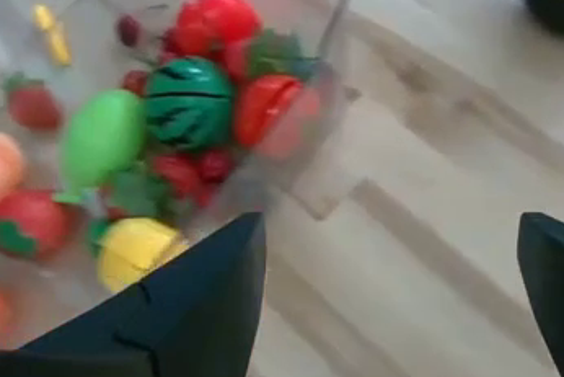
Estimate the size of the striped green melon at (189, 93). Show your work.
Actual size ≈ 6.0 cm
Edges: (189, 57), (189, 150)
Apparent size = 150 - 57 = 93 px
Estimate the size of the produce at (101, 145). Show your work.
Actual size ≈ 6.1 cm
Edges: (101, 93), (101, 183)
Apparent size = 183 - 93 = 90 px
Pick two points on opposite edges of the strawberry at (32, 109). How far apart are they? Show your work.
Actual size ≈ 3.7 cm
Edges: (32, 79), (32, 129)
Apparent size = 129 - 79 = 50 px
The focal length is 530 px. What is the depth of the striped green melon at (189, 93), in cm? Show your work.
Depth = focal length * actual size / apparent size = 530 * 6.0 / 93 = 34.2 cm
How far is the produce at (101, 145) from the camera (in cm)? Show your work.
Depth = focal length * actual size / apparent size = 530 * 6.1 / 90 = 35.9 cm
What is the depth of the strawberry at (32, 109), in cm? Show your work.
Depth = focal length * actual size / apparent size = 530 * 3.7 / 50 = 39.2 cm
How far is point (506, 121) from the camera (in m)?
0.359
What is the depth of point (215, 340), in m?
0.075
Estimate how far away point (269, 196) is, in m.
0.349
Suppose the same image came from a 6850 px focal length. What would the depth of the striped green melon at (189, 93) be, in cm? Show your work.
Depth = focal length * actual size / apparent size = 6850 * 6.0 / 93 = 441.9 cm
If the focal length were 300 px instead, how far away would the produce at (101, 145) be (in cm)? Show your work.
Depth = focal length * actual size / apparent size = 300 * 6.1 / 90 = 20.3 cm
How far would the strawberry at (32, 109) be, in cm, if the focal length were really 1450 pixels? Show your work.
Depth = focal length * actual size / apparent size = 1450 * 3.7 / 50 = 107.3 cm
